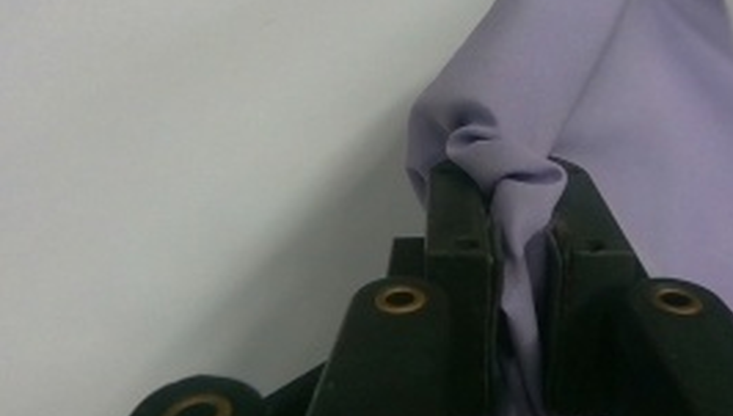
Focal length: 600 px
(1) Between the spot at pixel 593,279 and the spot at pixel 221,298, how far is it?
1. 46.5 cm 2. 81.4 cm 3. 15.2 cm 4. 26.6 cm
Solution: 3
(2) Check which of the spot at pixel 657,337 and the spot at pixel 95,15 is farther from the camera.
1. the spot at pixel 95,15 2. the spot at pixel 657,337
Solution: 1
(3) How far off is the spot at pixel 593,279 from whoever took this picture?
1. 5.0 cm 2. 7.5 cm
Solution: 2
